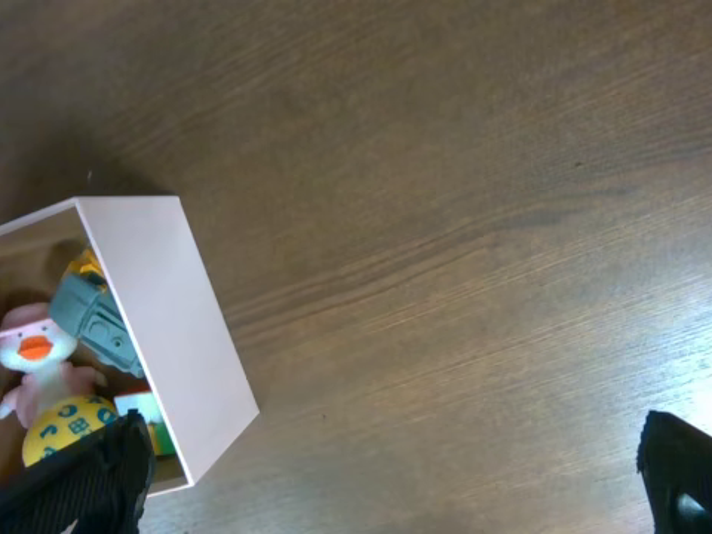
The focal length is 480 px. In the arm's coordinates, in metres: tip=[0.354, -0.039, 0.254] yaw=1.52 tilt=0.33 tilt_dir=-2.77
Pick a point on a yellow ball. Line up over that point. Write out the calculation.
Yellow ball: at (80, 414)
Where the gripper would land: (436, 268)
Gap right in the picture: about -0.242 m
Gap up in the picture: about -0.100 m
Picture right, in the arm's axes = (cos(yaw), sin(yaw)) = (cos(1.52), sin(1.52)) = (0.051, 0.999)
Picture up, in the arm's axes = (-sin(yaw), cos(yaw)) = (-0.999, 0.051)
Move = gap right * picture right + gap up * picture up = -0.242 * (0.051, 0.999) + (-0.100) * (-0.999, 0.051) = (0.088, -0.247) m
Goal = tip + move = (0.354, -0.039) + (0.088, -0.247) = (0.442, -0.286) m
Distance to move = sqrt(0.088^2 + (-0.247)^2) = 0.262 m
Lined up to begin with (within 0.02 m)? 0.262 >= 0.02, so no
